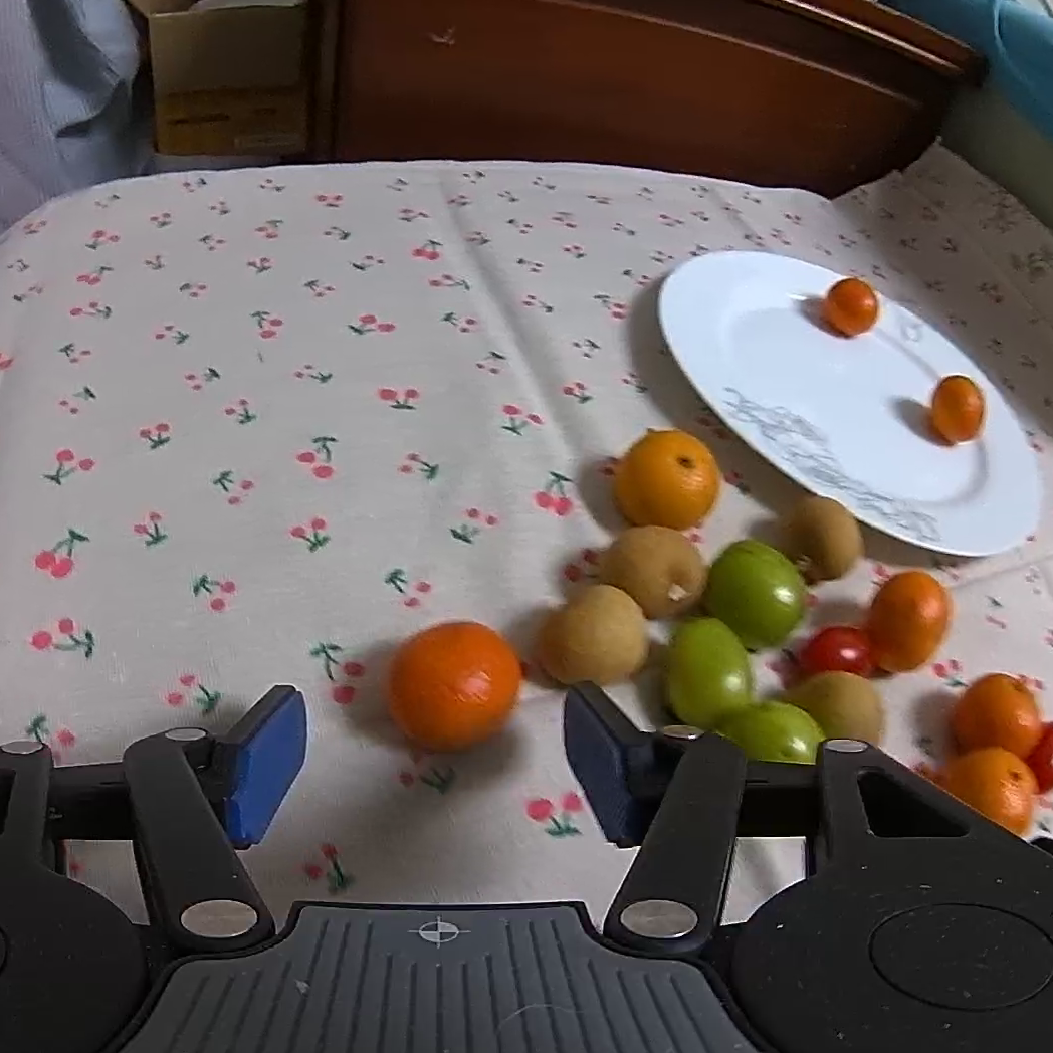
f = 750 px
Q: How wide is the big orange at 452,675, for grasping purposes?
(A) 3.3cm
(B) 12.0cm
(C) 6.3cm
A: A
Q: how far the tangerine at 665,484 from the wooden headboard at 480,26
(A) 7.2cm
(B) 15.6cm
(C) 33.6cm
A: C
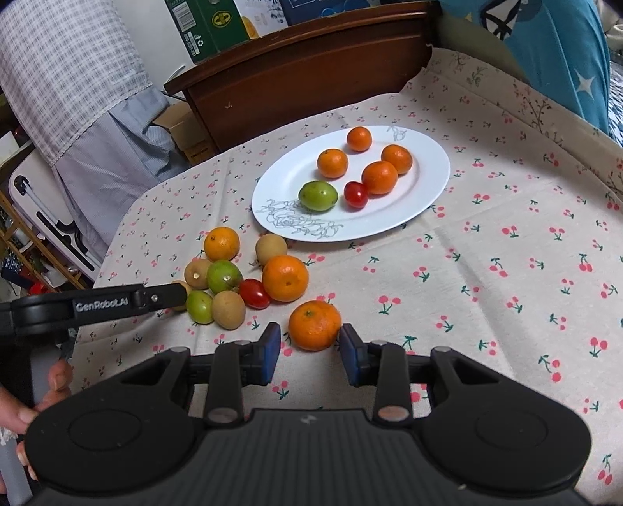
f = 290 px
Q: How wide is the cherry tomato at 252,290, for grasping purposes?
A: 1.8cm
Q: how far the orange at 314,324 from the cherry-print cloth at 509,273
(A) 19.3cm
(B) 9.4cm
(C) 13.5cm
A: C
